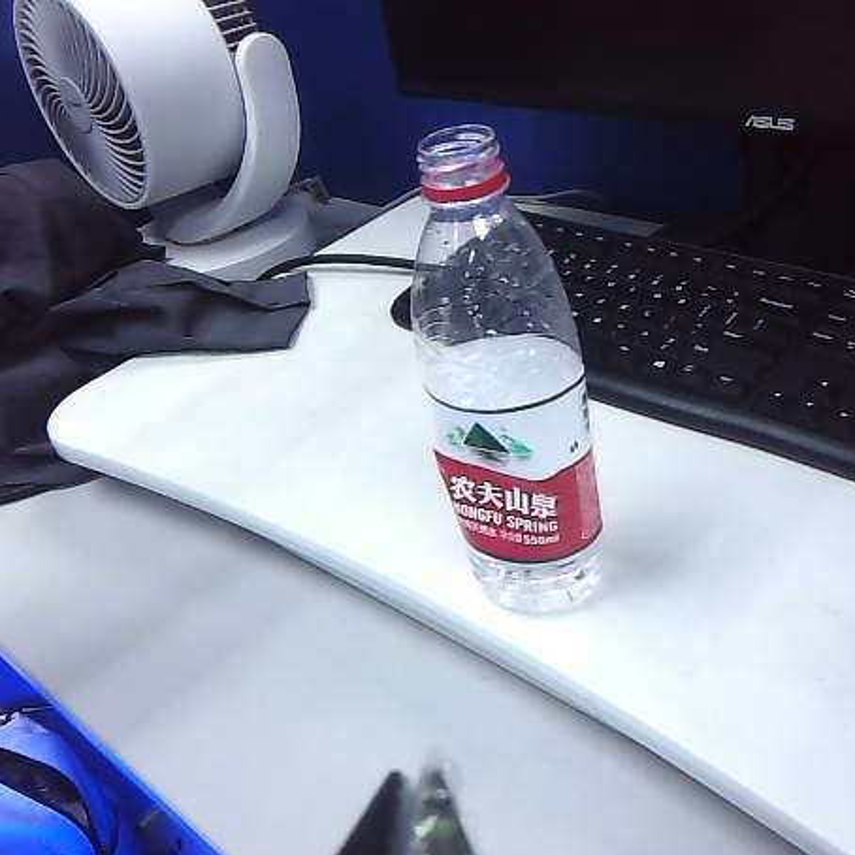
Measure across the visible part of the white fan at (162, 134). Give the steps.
True size ≈ 22.3 cm
Edges: (60, 145), (298, 121)
Size in pixels = √((298 − 60)² + (145 − 121)²) = 239 px
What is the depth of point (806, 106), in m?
0.490
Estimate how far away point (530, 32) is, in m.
0.576
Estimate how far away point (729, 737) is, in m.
0.358
